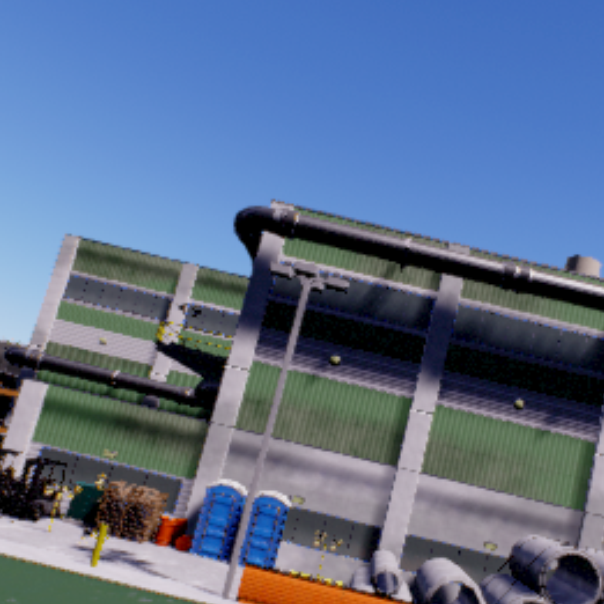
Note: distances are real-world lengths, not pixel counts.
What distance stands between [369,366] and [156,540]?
36.0 ft

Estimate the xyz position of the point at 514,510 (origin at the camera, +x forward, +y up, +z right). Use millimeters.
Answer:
(29449, -8789, 8940)

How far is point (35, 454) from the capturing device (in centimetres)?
3186

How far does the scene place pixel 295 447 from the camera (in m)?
30.9

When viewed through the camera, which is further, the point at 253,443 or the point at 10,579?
the point at 253,443

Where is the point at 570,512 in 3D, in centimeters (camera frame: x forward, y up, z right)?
(2920, -889, 1126)

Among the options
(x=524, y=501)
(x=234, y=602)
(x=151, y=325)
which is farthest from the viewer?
(x=151, y=325)

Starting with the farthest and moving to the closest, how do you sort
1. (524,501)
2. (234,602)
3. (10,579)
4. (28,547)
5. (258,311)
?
(258,311), (524,501), (28,547), (234,602), (10,579)

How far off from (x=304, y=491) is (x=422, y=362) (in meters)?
7.34

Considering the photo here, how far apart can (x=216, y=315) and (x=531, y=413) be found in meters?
24.5

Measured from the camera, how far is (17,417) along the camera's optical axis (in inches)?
1263

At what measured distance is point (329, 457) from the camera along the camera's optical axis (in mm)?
30684

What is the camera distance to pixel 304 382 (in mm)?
31518

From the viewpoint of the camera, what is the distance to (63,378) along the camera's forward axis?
49.1 metres

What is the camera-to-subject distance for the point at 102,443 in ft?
104

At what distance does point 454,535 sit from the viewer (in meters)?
29.4

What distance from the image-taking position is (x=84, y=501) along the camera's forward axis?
98.0ft

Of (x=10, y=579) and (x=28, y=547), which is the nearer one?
(x=10, y=579)

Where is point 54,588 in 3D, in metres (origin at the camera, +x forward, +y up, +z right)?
(4.12, -1.59, -1.32)

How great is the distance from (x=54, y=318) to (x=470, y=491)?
1223 inches

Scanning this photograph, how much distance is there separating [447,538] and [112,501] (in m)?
13.5

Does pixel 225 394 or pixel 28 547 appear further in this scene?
pixel 225 394

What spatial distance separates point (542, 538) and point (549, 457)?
3984 mm
